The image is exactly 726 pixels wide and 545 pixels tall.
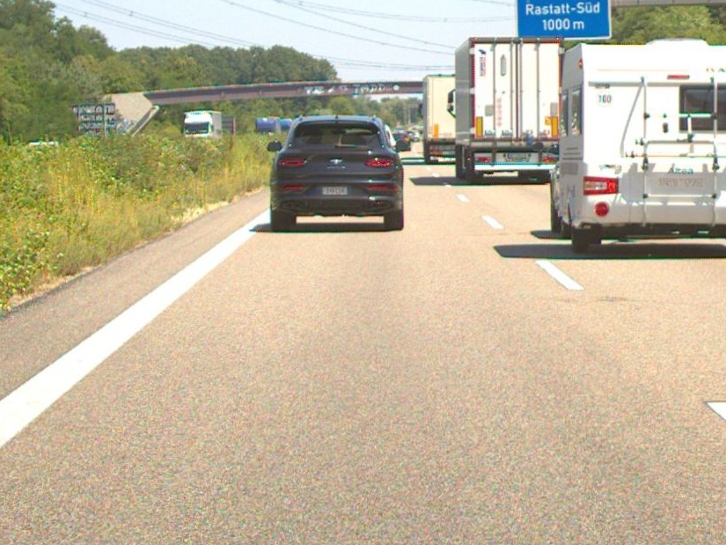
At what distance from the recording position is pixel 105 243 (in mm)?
31986

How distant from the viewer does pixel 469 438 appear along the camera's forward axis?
14770 millimetres

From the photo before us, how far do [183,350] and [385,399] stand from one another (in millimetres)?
3744

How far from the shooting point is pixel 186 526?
38.1 feet

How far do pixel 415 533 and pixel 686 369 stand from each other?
7619mm

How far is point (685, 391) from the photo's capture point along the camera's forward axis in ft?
56.8

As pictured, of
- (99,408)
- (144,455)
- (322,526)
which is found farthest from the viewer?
(99,408)

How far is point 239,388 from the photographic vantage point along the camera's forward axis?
17625 millimetres

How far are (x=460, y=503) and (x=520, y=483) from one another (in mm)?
638

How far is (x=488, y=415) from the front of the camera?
15.9 meters

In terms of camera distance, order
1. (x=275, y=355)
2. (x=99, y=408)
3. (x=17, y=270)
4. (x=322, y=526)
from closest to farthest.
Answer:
(x=322, y=526) < (x=99, y=408) < (x=275, y=355) < (x=17, y=270)

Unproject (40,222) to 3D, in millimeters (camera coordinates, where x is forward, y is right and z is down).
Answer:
(30698, -3275, -510)

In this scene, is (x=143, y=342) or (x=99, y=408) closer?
(x=99, y=408)

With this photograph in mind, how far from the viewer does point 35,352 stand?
2022cm

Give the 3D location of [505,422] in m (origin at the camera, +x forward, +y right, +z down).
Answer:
(15.52, 0.73, 0.76)

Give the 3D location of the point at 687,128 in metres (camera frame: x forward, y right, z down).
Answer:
(33.40, 3.61, -1.59)

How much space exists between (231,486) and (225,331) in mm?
9620

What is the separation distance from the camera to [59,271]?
27.9 meters

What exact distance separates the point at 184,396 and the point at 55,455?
10.1ft

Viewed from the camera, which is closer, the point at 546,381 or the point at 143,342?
the point at 546,381

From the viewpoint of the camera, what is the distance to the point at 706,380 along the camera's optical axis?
17.8m

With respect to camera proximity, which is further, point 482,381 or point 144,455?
point 482,381

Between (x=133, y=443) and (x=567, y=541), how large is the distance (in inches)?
154
